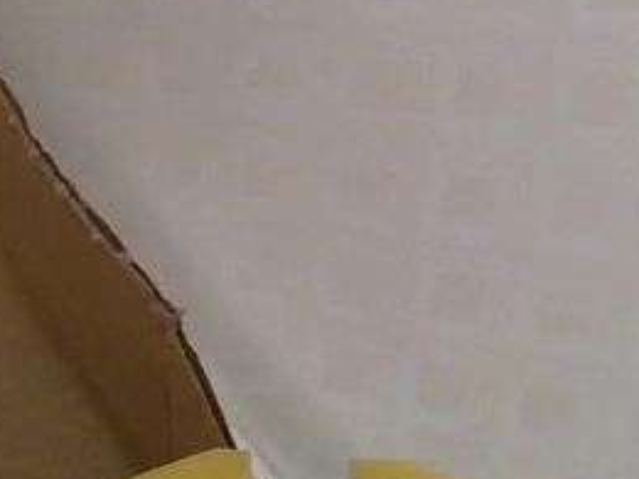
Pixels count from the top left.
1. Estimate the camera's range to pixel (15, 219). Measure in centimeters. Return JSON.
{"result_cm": 16.8}
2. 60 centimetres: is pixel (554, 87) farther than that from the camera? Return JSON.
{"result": false}
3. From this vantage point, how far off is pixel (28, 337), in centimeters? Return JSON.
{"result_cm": 17.3}
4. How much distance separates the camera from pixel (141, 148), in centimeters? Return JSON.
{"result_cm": 47.2}
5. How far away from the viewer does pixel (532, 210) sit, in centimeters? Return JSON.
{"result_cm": 41.5}
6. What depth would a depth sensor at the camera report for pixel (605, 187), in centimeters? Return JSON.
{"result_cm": 40.0}
